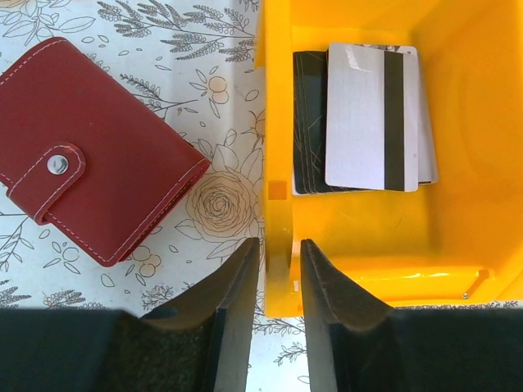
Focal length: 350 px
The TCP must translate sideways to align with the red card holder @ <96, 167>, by 93 millimeters left.
